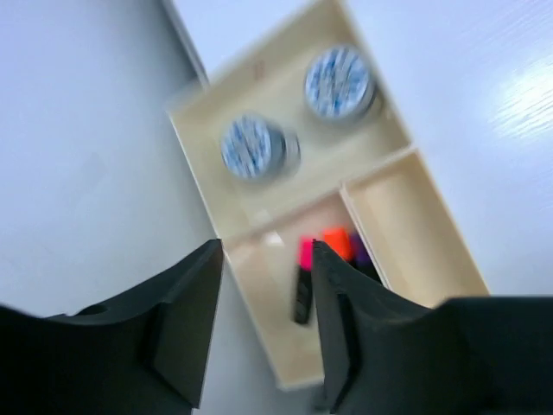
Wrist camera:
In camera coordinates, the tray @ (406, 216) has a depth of 36 centimetres.
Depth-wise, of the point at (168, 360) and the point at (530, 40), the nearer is the point at (168, 360).
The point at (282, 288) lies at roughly 42 centimetres from the camera.
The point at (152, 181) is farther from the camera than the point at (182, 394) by 30 centimetres.
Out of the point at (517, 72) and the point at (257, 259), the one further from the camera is the point at (257, 259).
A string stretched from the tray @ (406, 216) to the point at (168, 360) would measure 32 centimetres.
